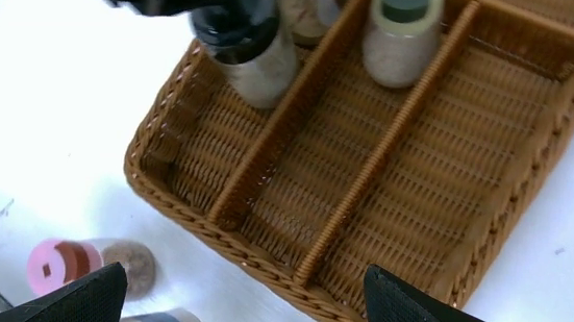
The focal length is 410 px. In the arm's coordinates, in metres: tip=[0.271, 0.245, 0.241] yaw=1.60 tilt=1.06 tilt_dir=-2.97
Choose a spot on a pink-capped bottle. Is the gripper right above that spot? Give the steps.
Pink-capped bottle: pixel (58, 261)
Spot straight below the gripper: (310, 281)
Gap right in the image ≈ -0.183 m
Gap up in the image ≈ 0.014 m
Image right, in the arm's axes = (cos(yaw), sin(yaw)) = (cos(1.60), sin(1.60)) = (-0.029, 1.000)
Image up, in the arm's axes = (-sin(yaw), cos(yaw)) = (-1.000, -0.029)
Move = gap right · image right + gap up · image up = -0.183 · (-0.029, 1.000) + 0.014 · (-1.000, -0.029) = (-0.009, -0.183) m
Target = tip + move = (0.271, 0.245) + (-0.009, -0.183) = (0.262, 0.062) m
Distance to move = √((-0.009)² + (-0.183)²) = 0.183 m
Lined up (within 0.02 m)? 0.183 ≥ 0.02, so no
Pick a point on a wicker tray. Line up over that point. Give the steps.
Wicker tray: pixel (413, 180)
Spot straight below the gripper: (310, 281)
Gap right in the image ≈ 0.084 m
Gap up in the image ≈ 0.085 m
Image right, in the arm's axes = (cos(yaw), sin(yaw)) = (cos(1.60), sin(1.60)) = (-0.029, 1.000)
Image up, in the arm's axes = (-sin(yaw), cos(yaw)) = (-1.000, -0.029)
Move = gap right · image right + gap up · image up = 0.084 · (-0.029, 1.000) + 0.085 · (-1.000, -0.029) = (-0.087, 0.082) m
Target = tip + move = (0.271, 0.245) + (-0.087, 0.082) = (0.184, 0.327) m
Distance to move = √((-0.087)² + 0.082²) = 0.120 m
Lined up to begin with (within 0.02 m)? 0.120 ≥ 0.02, so no
